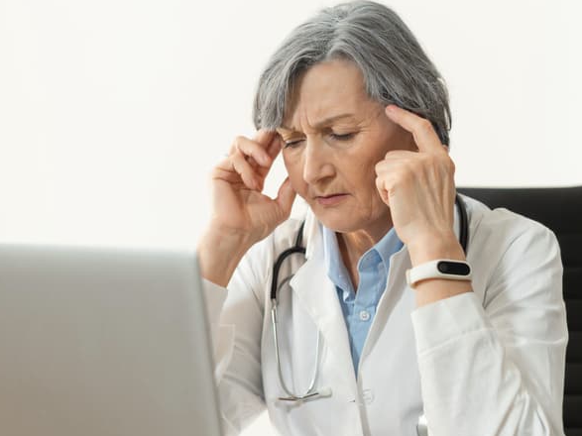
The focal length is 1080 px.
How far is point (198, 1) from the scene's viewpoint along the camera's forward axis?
329 centimetres

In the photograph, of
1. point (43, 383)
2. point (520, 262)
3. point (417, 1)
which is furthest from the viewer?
point (417, 1)

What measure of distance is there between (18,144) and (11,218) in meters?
0.24

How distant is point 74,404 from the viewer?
100 cm

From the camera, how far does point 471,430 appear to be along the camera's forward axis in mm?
1283

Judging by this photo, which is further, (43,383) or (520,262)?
(520,262)

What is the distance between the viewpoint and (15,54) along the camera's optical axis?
349 centimetres

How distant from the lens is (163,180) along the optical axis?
334 centimetres

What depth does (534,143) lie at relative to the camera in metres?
2.96

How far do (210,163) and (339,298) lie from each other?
168cm

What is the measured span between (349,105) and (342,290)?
0.29m

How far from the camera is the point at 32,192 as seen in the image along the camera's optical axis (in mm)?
3487

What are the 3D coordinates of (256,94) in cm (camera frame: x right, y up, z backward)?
(-5, 19, -171)

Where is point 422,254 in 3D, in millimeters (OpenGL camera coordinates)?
(169, -47, -1397)

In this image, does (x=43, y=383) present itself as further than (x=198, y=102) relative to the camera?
No

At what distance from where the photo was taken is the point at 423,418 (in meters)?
1.44

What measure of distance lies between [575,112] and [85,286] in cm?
219

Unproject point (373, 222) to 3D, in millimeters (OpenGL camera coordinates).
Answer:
(125, -7, -1662)

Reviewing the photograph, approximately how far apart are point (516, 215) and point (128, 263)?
2.84 ft

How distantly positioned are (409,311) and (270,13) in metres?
1.80

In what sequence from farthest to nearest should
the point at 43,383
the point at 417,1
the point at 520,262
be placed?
the point at 417,1, the point at 520,262, the point at 43,383

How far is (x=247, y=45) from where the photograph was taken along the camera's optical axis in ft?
10.7

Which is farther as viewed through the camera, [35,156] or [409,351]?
[35,156]
